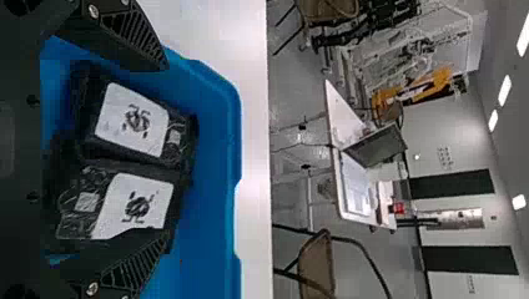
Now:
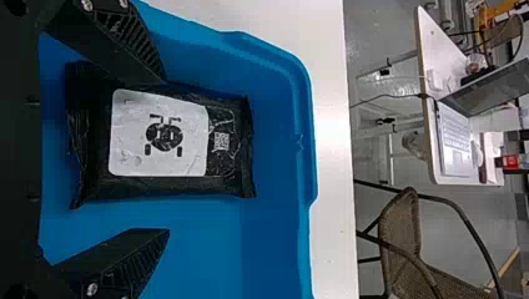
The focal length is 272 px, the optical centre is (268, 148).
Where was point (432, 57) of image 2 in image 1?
[336, 119]
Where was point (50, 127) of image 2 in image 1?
[50, 103]
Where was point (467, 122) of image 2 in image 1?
[364, 172]
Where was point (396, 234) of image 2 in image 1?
[313, 273]
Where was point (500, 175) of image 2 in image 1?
[393, 220]
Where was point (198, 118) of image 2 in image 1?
[162, 117]
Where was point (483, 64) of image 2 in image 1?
[373, 129]
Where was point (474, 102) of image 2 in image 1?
[368, 155]
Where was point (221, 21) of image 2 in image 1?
hidden
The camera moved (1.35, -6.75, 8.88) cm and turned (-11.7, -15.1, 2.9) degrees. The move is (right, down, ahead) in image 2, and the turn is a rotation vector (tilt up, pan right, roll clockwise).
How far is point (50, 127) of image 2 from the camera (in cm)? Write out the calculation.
In image 1: (50, 103)
Lens distortion: small
With the camera's turn undone = (50, 103) rotated by (11.7, 15.1, -2.9) degrees = (139, 63)
Disparity in x = 139 - 50 = 89 px
Pixels from centre = 139 - 268 = -129 px
Depth = (focal length * move right - pixels from centre * move ahead) / disparity = (272 * 1.35 - (-129) * 8.88) / 89 = (367.2 - (-1145.52)) / 89 = 1512.72 / 89 = 17.0 cm
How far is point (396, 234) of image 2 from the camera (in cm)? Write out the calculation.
In image 1: (313, 273)
Lens distortion: small
With the camera's turn undone = (313, 273) rotated by (11.7, 15.1, -2.9) degrees = (391, 214)
Disparity in y = 214 - 234 = -20 px
Pixels from centre = 214 - 148 = 66 px
Depth = (focal length * move down - pixels from centre * move ahead) / disparity = (272 * (-6.75) - 66 * 8.88) / (-20) = (-1836 - 586.08) / (-20) = -2422.08 / (-20) = 121.1 cm
